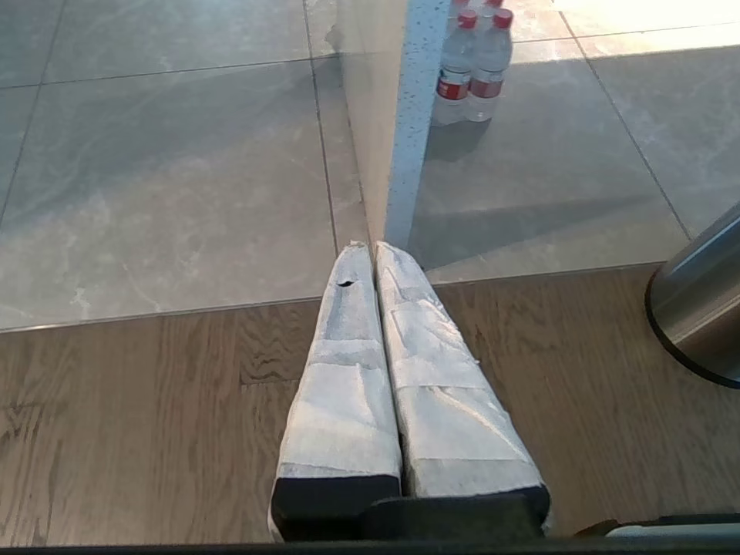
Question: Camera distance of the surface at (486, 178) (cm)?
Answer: 98.2

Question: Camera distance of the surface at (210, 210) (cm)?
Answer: 91.3

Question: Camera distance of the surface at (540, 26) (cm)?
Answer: 124.4

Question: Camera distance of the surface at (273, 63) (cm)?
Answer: 113.9

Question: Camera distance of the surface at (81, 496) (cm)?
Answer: 65.1

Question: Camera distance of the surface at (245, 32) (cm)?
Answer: 119.8

